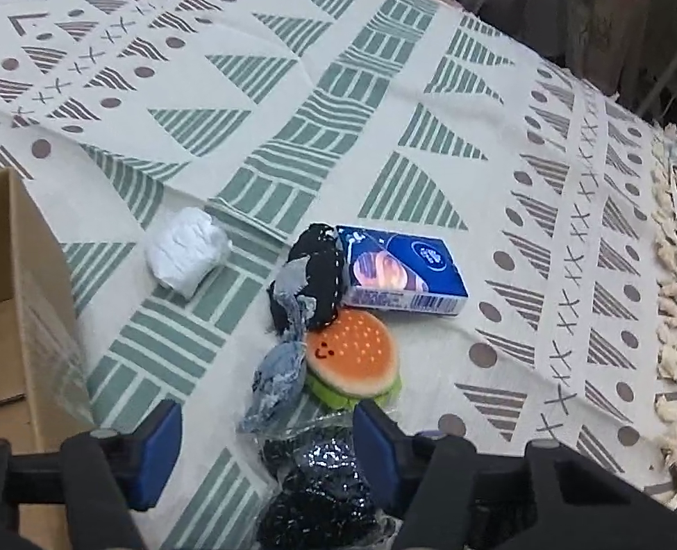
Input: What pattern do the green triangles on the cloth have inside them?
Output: Stripes
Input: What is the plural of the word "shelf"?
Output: Shelves
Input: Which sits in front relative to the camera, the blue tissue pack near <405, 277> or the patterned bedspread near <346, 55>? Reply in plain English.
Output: The blue tissue pack, by the look of it.
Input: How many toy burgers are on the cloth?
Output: There is one toy burger.
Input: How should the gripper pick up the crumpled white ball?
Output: Close the jaws gently around its sides so it isn't squashed more than needed.
